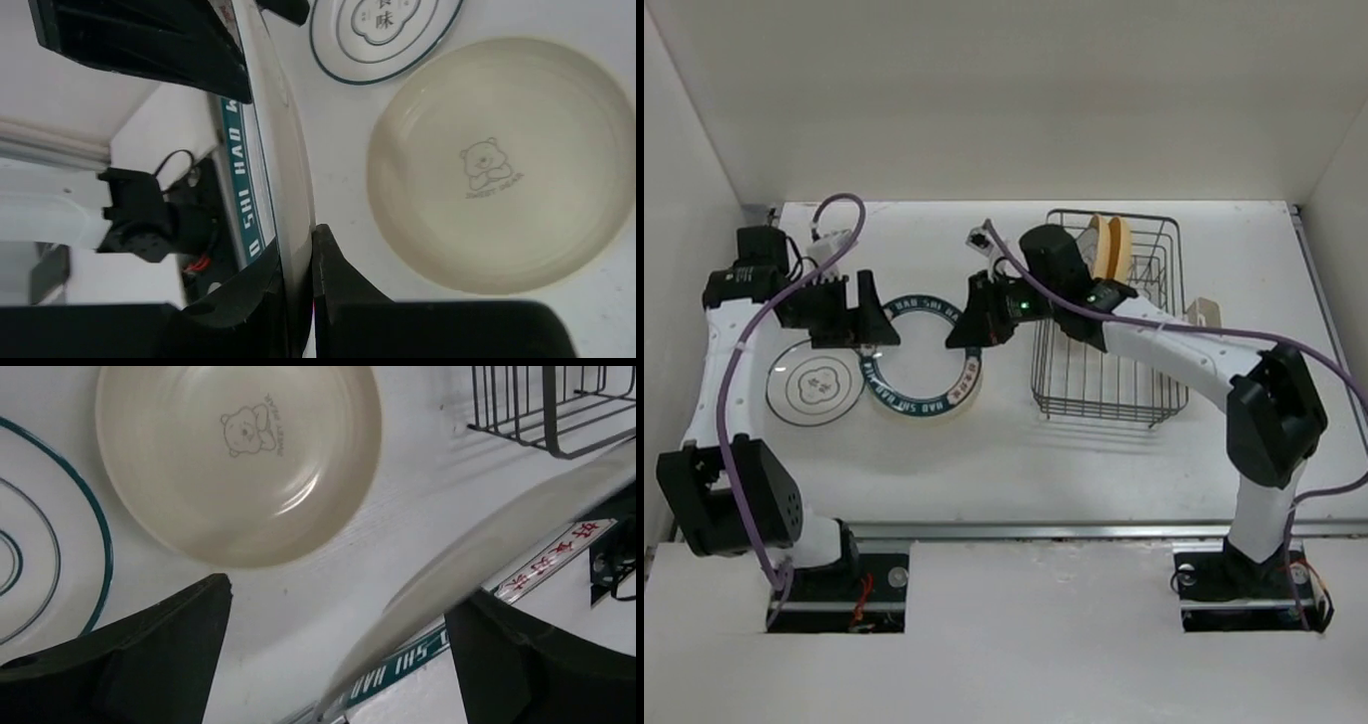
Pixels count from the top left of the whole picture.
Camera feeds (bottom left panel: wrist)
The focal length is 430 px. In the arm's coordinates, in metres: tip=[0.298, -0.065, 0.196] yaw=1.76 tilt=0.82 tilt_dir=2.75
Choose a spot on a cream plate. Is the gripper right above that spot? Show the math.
Cream plate: at (238, 417)
Going straight down, the gripper lands at: (213, 510)
Offset right in the picture: about 0.022 m
Offset up in the picture: about 0.063 m
Picture right, in the arm's axes = (cos(yaw), sin(yaw)) = (cos(1.76), sin(1.76)) = (-0.188, 0.982)
Picture up, in the arm's axes = (-sin(yaw), cos(yaw)) = (-0.982, -0.188)
Move = offset right * picture right + offset up * picture up = 0.022 * (-0.188, 0.982) + 0.063 * (-0.982, -0.188) = (-0.066, 0.010) m
New position = tip + move = (0.298, -0.065) + (-0.066, 0.010) = (0.232, -0.055) m
Length of the move = sqrt((-0.066)^2 + 0.010^2) = 0.067 m
Lined up (within 0.02 m)? 0.067 >= 0.02, so no
